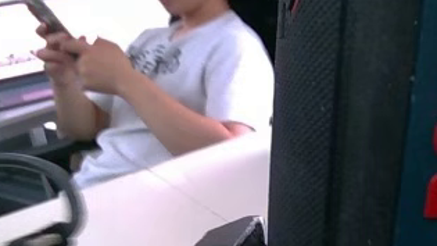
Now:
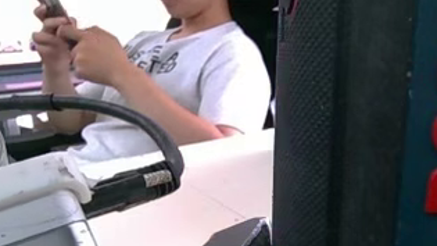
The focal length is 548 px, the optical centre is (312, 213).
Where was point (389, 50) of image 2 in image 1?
on the gripper
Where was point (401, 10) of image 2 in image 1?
on the gripper
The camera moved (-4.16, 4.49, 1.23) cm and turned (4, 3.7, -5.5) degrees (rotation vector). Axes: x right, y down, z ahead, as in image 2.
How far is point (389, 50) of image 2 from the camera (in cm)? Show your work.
Match in image 1: it moves with the camera, so can't triangulate
Depth: about 6.2 cm
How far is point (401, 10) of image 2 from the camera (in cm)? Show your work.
Match in image 1: it moves with the camera, so can't triangulate
Depth: about 6.0 cm
